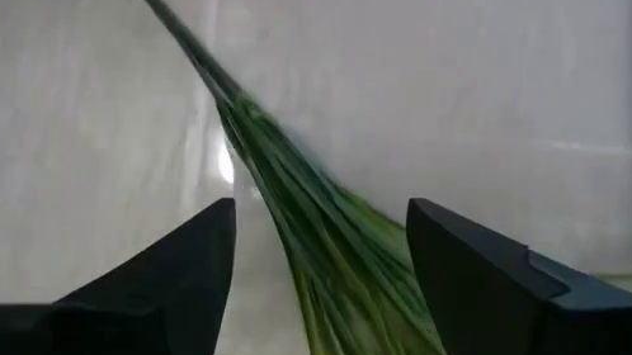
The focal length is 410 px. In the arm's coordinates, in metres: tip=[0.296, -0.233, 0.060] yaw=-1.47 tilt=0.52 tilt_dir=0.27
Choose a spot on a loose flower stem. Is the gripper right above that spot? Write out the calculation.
Loose flower stem: at (307, 223)
Where the gripper would land: (332, 217)
Gap right in the image ≈ -0.010 m
Gap up in the image ≈ -0.002 m
Image right, in the arm's axes = (cos(yaw), sin(yaw)) = (cos(-1.47), sin(-1.47)) = (0.101, -0.995)
Image up, in the arm's axes = (-sin(yaw), cos(yaw)) = (0.995, 0.101)
Move = gap right × image right + gap up × image up = -0.010 × (0.101, -0.995) + (-0.002) × (0.995, 0.101) = (-0.003, 0.010) m
New position = tip + move = (0.296, -0.233) + (-0.003, 0.010) = (0.293, -0.223) m
Distance to move = √((-0.003)² + 0.010²) = 0.010 m
Lined up (within 0.02 m)? 0.010 < 0.02, so yes
